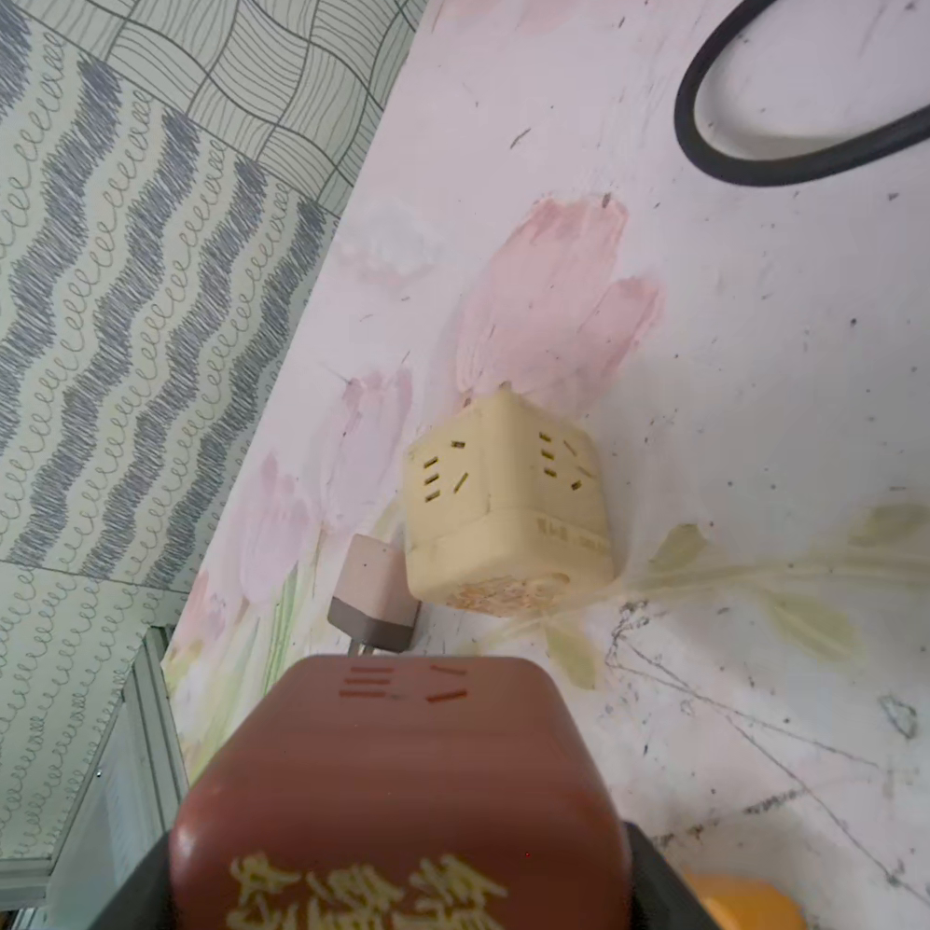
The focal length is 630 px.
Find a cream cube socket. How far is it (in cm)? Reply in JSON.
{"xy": [507, 529], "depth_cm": 19.6}
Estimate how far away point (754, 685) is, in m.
0.18
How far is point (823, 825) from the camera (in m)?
0.16
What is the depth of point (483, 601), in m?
0.23
